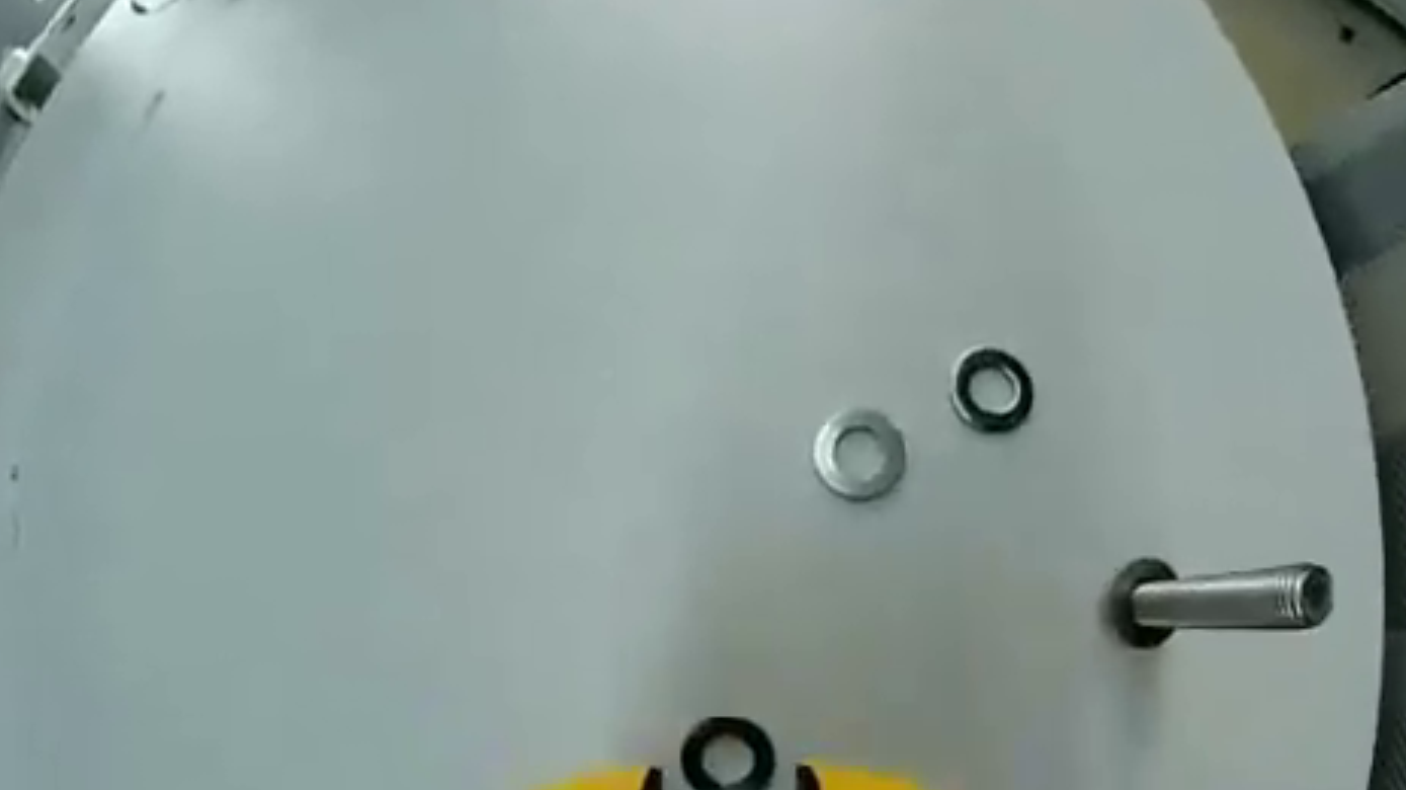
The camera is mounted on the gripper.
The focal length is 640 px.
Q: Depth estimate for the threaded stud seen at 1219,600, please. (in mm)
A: Approximately 81 mm.
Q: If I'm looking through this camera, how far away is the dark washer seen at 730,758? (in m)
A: 0.125 m from the camera.
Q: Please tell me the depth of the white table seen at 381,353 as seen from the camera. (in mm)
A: Roughly 156 mm.
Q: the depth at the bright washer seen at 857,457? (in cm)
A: It's 13.4 cm away.
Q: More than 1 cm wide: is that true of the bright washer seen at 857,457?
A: Yes
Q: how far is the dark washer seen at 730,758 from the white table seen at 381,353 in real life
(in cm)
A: It's about 13.6 cm.
